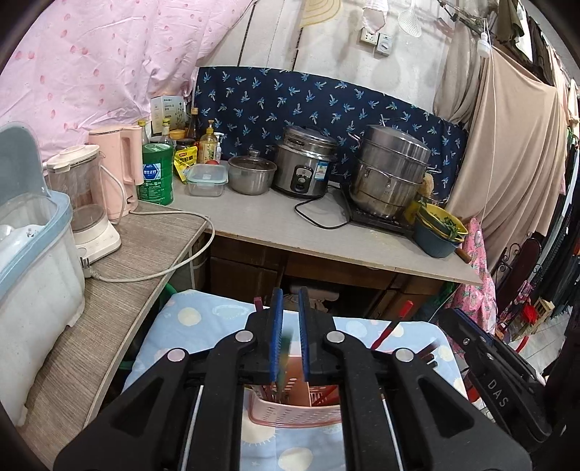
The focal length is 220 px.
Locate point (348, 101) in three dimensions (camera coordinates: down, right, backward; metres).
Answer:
(-0.618, 0.265, -0.877)

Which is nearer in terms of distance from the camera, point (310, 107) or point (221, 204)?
point (221, 204)

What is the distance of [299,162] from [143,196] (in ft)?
1.81

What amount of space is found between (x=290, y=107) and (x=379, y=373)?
1.08 metres

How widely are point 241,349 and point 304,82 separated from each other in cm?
107.5

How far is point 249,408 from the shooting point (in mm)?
263

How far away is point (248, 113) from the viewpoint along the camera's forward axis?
960 mm

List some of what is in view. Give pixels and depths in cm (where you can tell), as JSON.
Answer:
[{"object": "pink slotted basket", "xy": [294, 413], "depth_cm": 19.6}, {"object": "rice cooker", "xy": [305, 163], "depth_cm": 78.9}, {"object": "counter", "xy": [290, 225], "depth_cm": 69.4}, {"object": "blender", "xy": [80, 196]}, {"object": "pink kettle", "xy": [120, 167], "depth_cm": 41.6}, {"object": "dish box", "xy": [33, 254]}]

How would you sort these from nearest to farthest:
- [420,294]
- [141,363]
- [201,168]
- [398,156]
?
[141,363] < [398,156] < [201,168] < [420,294]

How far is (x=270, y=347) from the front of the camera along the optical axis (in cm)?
7.4

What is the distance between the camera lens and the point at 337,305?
3.959ft

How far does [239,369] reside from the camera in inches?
2.41

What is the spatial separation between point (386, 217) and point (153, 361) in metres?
0.84

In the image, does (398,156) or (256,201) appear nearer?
(398,156)

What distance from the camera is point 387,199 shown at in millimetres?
748

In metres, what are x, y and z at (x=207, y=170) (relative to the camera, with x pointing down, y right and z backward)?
(-0.243, -0.310, -0.769)

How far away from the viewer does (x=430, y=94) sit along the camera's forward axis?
88.6cm

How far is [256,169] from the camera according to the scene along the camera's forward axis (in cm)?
76.3
